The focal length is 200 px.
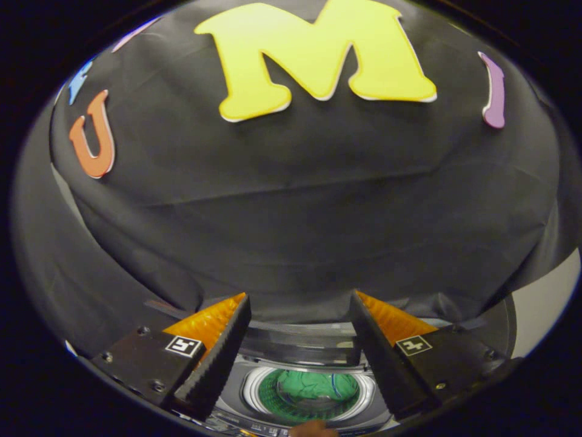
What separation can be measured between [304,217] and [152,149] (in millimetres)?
409

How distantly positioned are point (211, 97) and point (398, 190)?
426mm

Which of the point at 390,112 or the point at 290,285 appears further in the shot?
the point at 290,285

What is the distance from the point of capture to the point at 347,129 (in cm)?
29.0

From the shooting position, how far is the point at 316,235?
18.47 inches

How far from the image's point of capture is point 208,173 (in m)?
0.378

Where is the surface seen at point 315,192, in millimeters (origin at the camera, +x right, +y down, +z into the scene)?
(49, -61, 390)

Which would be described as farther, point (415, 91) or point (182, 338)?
point (415, 91)

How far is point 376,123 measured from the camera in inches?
10.80

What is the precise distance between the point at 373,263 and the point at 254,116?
502 mm

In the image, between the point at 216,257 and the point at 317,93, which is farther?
the point at 216,257

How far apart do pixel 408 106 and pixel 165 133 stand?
47.5 cm

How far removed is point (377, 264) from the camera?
504mm

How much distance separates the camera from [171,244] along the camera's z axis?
0.581 m

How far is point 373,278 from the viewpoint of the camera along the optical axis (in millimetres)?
529

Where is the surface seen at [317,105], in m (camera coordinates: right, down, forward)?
(0.040, -0.210, 0.263)

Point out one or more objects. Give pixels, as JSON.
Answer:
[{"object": "washing machine", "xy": [305, 365]}]

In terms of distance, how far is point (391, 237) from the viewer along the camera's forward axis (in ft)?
1.497
